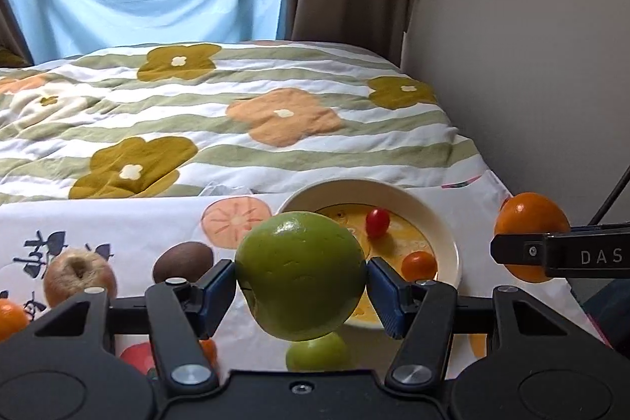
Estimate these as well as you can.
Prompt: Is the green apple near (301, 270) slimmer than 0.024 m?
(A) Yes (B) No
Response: B

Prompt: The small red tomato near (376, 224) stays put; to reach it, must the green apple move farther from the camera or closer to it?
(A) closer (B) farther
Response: B

